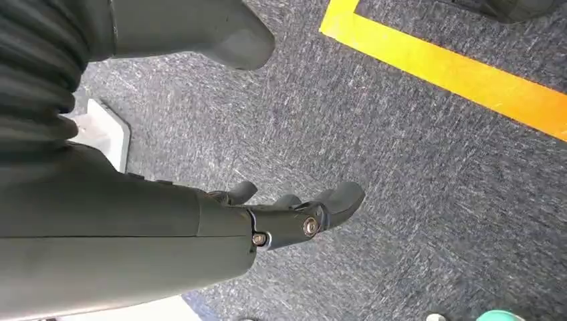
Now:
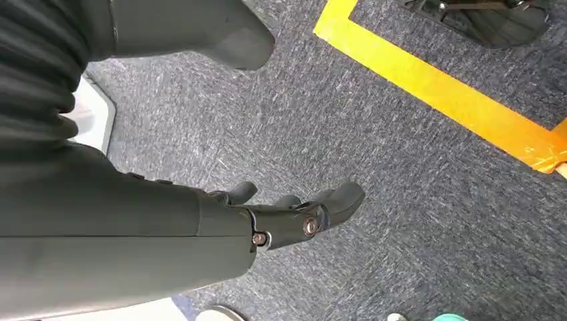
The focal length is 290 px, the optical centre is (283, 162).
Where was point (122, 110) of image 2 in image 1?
[136, 131]
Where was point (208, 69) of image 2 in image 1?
[217, 80]
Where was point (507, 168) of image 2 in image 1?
[541, 147]
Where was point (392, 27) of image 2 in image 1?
[400, 16]
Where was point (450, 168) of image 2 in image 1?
[479, 153]
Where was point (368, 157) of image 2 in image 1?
[389, 151]
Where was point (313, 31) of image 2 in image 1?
[320, 30]
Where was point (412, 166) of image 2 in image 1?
[437, 156]
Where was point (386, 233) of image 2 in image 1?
[416, 228]
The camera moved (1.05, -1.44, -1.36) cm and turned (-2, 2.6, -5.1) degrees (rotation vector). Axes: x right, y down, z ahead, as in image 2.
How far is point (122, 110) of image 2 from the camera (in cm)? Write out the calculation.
In image 1: (136, 131)
Lens distortion: small
Without the rotation = (136, 131) rotated by (2, -2.6, 5.1) degrees = (122, 106)
Disparity in y = 106 - 110 = -4 px, too small to triangulate
Depth by eye ≈ 108.5 cm
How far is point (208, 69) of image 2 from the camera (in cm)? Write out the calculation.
In image 1: (217, 80)
Lens distortion: small
Without the rotation = (217, 80) rotated by (2, -2.6, 5.1) degrees = (210, 62)
Disparity in y = 62 - 69 = -7 px, too small to triangulate
Depth by eye ≈ 80.4 cm
